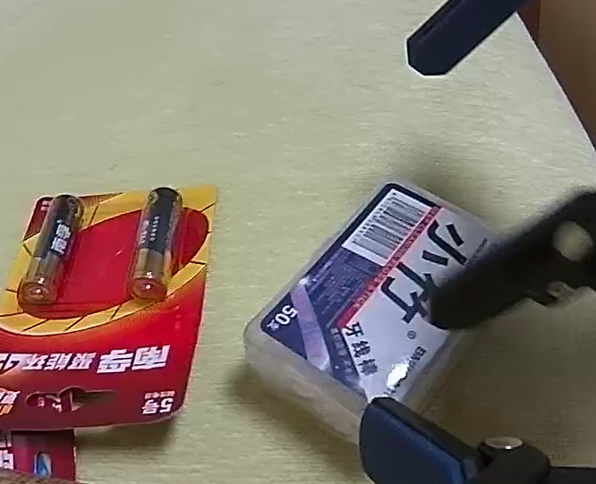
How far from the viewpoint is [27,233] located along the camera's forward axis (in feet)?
0.861

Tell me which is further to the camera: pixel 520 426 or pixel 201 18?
pixel 201 18

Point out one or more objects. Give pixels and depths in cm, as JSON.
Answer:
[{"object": "sofa seat", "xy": [236, 40], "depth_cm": 37.5}, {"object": "battery card", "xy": [106, 309], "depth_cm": 23.1}, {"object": "floss-pick box", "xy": [370, 309], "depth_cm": 19.6}]

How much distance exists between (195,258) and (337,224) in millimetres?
57

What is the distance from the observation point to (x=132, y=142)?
30.8 cm

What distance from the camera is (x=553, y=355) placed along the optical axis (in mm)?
217

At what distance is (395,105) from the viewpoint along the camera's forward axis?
0.316m

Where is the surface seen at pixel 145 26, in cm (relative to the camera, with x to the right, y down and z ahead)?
(-9.3, -13.8, 40.3)

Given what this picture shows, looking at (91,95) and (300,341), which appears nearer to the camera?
(300,341)

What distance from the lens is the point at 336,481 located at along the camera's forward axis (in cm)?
19.3

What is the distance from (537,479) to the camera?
9.0 cm

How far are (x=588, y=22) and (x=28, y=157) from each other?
0.594m

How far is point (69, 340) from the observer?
22.2 centimetres

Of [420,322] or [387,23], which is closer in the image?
[420,322]

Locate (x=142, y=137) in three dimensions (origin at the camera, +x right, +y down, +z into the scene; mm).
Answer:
(-73, -50, 311)

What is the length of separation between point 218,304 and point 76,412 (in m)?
0.065

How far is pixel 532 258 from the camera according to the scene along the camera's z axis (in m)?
0.138

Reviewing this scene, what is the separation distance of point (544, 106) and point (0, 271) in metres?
0.270
